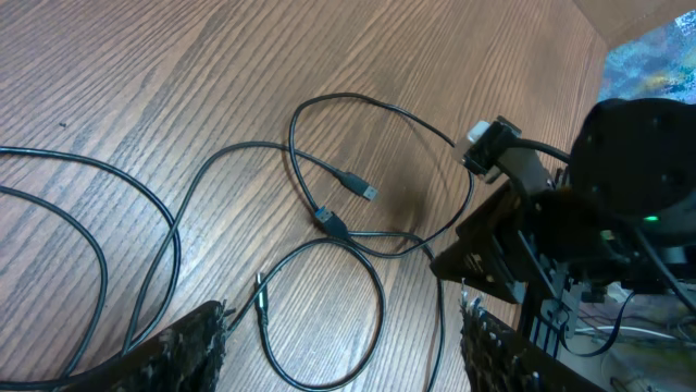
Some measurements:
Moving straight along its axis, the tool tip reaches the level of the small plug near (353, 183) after 258 millimetres.
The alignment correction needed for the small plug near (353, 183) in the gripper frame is 5 millimetres right and 74 millimetres down.
